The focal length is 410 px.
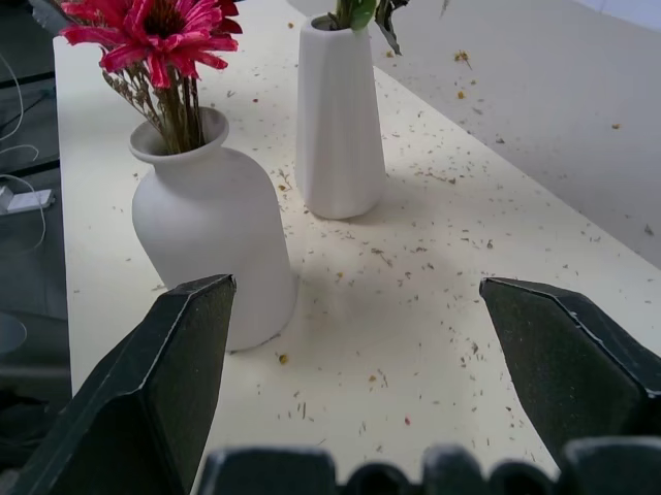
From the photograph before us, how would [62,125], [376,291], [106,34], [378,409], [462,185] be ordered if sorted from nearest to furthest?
[106,34] → [378,409] → [376,291] → [462,185] → [62,125]

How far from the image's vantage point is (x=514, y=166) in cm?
38.4

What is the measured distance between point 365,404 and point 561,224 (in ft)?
0.735

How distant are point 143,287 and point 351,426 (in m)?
0.176

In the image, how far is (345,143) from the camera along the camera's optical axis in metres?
0.286

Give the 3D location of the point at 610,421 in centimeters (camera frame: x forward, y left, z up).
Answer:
(6.2, -4.4, -2.7)

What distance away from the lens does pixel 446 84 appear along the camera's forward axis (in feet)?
1.648

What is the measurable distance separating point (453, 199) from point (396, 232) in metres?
0.068

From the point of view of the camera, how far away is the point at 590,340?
0.217 ft

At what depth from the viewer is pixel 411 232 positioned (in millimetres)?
327

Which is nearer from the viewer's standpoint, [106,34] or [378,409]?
[106,34]

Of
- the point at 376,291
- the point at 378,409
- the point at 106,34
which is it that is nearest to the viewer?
the point at 106,34

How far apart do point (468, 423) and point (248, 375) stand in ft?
0.423

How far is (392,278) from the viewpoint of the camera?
0.295 meters

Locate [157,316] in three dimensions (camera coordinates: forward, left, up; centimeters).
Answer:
(7.1, 3.0, -1.2)

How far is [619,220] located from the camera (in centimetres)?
33.2

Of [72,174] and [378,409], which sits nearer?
[378,409]

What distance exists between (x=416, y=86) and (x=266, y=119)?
0.631 feet

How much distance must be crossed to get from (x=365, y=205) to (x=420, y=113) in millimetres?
190

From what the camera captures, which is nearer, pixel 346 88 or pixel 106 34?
pixel 106 34

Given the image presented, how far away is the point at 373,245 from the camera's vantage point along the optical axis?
31.8 cm

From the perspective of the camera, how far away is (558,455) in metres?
0.074

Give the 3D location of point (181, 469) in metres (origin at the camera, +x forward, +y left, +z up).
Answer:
(0.065, 0.023, -0.036)
